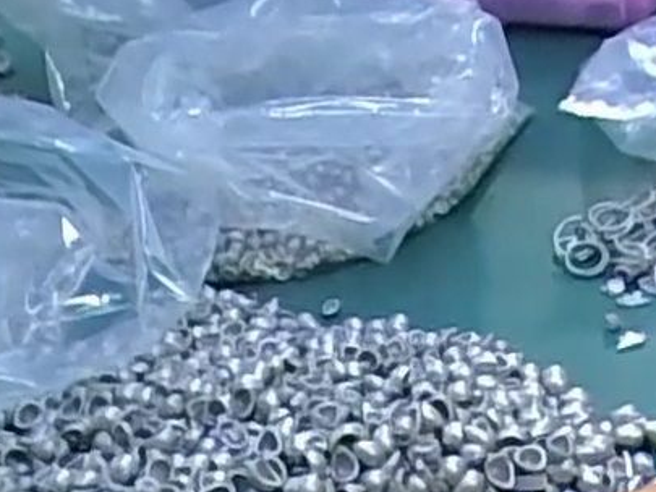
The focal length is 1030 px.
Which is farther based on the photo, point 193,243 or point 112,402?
point 193,243

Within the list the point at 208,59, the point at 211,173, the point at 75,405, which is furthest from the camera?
the point at 208,59

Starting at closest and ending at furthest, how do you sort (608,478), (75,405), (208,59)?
(608,478)
(75,405)
(208,59)

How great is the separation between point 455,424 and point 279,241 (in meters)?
0.181

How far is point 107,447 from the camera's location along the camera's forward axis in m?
0.368

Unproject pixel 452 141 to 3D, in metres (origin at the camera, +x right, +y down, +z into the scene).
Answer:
(0.064, -0.053, 0.527)

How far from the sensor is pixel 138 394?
1.318 ft

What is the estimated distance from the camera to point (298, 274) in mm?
531

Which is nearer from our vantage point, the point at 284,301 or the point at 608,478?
the point at 608,478

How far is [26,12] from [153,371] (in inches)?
15.62

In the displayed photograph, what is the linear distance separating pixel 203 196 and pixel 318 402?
152mm

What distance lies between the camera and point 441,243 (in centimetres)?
53.4

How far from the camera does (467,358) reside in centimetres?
42.3

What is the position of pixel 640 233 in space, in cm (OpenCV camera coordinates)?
(15.0, -0.6, 49.3)

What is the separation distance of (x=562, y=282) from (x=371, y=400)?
0.472ft

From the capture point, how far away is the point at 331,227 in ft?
1.692

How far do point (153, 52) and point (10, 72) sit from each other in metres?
0.391

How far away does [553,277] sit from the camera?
19.64 inches

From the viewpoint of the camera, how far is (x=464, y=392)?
394 mm

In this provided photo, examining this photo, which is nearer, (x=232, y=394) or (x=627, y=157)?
(x=232, y=394)

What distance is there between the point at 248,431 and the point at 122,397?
58 mm

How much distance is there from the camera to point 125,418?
1.236 ft

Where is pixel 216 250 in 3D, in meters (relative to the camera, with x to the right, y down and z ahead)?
(-0.057, 0.002, 0.528)
